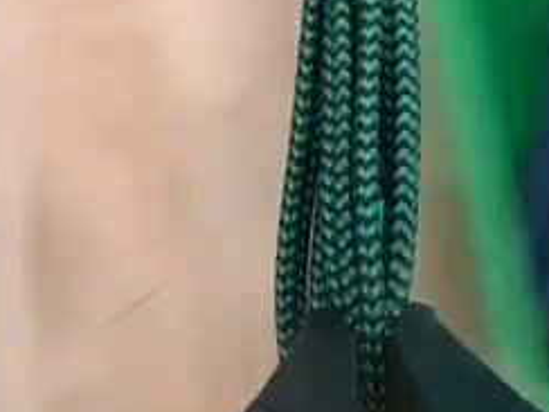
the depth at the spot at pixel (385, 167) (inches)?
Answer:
4.0 in.
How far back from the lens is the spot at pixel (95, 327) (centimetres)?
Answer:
20.4 cm.
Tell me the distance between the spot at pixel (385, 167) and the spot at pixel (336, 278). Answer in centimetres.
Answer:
1.7 cm.
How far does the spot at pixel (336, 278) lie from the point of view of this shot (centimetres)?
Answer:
10.1 cm.
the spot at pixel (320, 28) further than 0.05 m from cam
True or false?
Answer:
True.
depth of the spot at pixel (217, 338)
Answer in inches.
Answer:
8.0 in.
